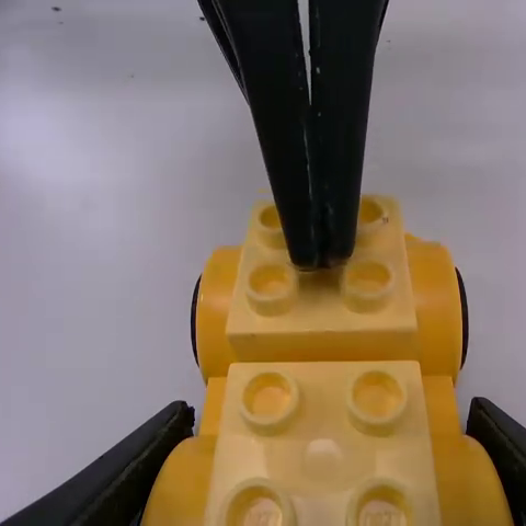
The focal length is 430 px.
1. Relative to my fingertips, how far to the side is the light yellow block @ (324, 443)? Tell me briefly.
Something like 0.1 cm left.
